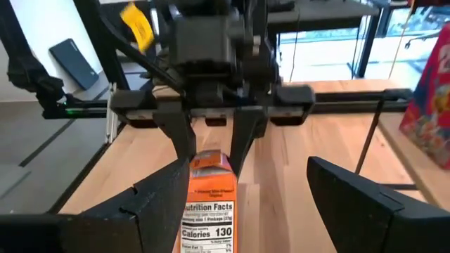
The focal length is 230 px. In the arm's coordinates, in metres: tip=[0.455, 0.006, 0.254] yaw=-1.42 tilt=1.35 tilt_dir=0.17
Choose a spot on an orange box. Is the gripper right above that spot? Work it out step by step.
Orange box: pixel (208, 227)
Where the gripper would land: below the picture
Offset right in the picture: about -0.028 m
Offset up in the picture: about 0.006 m
Picture right, in the arm's axes = (cos(yaw), sin(yaw)) = (cos(-1.42), sin(-1.42)) = (0.150, -0.989)
Picture up, in the arm's axes = (-sin(yaw), cos(yaw)) = (0.989, 0.150)
Move = offset right * picture right + offset up * picture up = -0.028 * (0.150, -0.989) + 0.006 * (0.989, 0.150) = (0.002, 0.029) m
Goal = tip + move = (0.455, 0.006) + (0.002, 0.029) = (0.457, 0.035) m
Distance to move = sqrt(0.002^2 + 0.029^2) = 0.029 m
Lined up (within 0.02 m)? 0.029 >= 0.02, so no
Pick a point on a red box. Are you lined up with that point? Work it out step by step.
Red box: pixel (425, 122)
Where the gripper would land: below the picture
Offset right in the picture: about 0.197 m
Offset up in the picture: about 0.125 m
Picture right, in the arm's axes = (cos(yaw), sin(yaw)) = (cos(-1.42), sin(-1.42)) = (0.150, -0.989)
Picture up, in the arm's axes = (-sin(yaw), cos(yaw)) = (0.989, 0.150)
Move = offset right * picture right + offset up * picture up = 0.197 * (0.150, -0.989) + 0.125 * (0.989, 0.150) = (0.153, -0.176) m
Goal = tip + move = (0.455, 0.006) + (0.153, -0.176) = (0.608, -0.170) m
Distance to move = sqrt(0.153^2 + (-0.176)^2) = 0.233 m
Lined up (within 0.02 m)? 0.233 >= 0.02, so no
